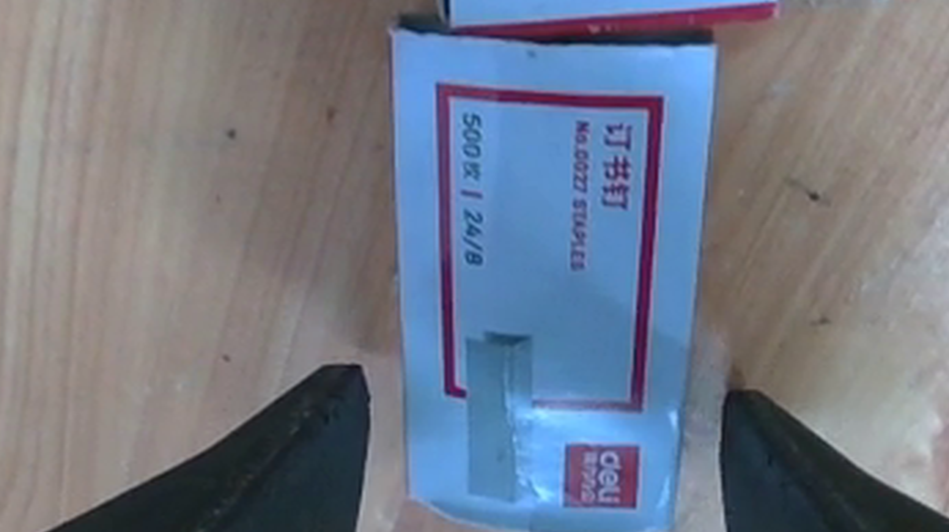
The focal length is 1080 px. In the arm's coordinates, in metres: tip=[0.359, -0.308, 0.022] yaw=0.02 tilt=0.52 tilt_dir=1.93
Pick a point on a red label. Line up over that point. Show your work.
Red label: at (596, 473)
Spot straight below the gripper: (538, 398)
Gap right in the picture: about 0.010 m
Gap up in the picture: about -0.006 m
Picture right, in the arm's axes = (cos(yaw), sin(yaw)) = (cos(0.02), sin(0.02)) = (1.000, 0.020)
Picture up, in the arm's axes = (-sin(yaw), cos(yaw)) = (-0.020, 1.000)
Move = gap right * picture right + gap up * picture up = 0.010 * (1.000, 0.020) + (-0.006) * (-0.020, 1.000) = (0.010, -0.006) m
Target = tip + move = (0.359, -0.308) + (0.010, -0.006) = (0.369, -0.314) m
Length of the move = sqrt(0.010^2 + (-0.006)^2) = 0.012 m
Lined up to begin with (within 0.02 m)? 0.012 < 0.02, so yes
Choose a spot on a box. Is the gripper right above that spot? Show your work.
Box: at (555, 160)
Spot straight below the gripper: (538, 398)
Gap right in the picture: about 0.004 m
Gap up in the picture: about 0.037 m
Picture right, in the arm's axes = (cos(yaw), sin(yaw)) = (cos(0.02), sin(0.02)) = (1.000, 0.020)
Picture up, in the arm's axes = (-sin(yaw), cos(yaw)) = (-0.020, 1.000)
Move = gap right * picture right + gap up * picture up = 0.004 * (1.000, 0.020) + 0.037 * (-0.020, 1.000) = (0.003, 0.037) m
Target = tip + move = (0.359, -0.308) + (0.003, 0.037) = (0.362, -0.271) m
Length of the move = sqrt(0.003^2 + 0.037^2) = 0.037 m
Lined up (within 0.02 m)? 0.037 >= 0.02, so no
